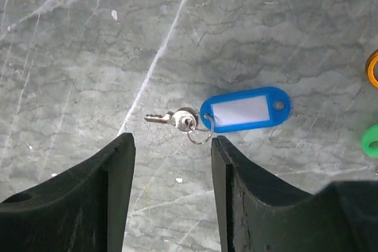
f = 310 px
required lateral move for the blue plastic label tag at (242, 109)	right
